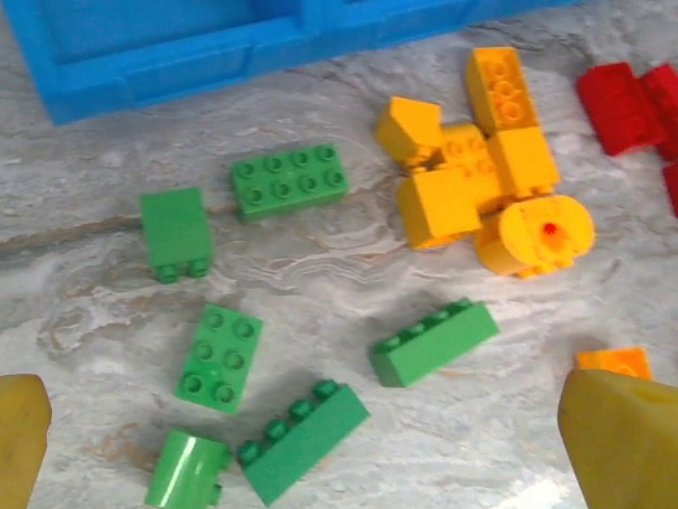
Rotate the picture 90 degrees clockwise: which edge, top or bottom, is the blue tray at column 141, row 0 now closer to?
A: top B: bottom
A

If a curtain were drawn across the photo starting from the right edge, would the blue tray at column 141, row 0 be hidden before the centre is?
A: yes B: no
B

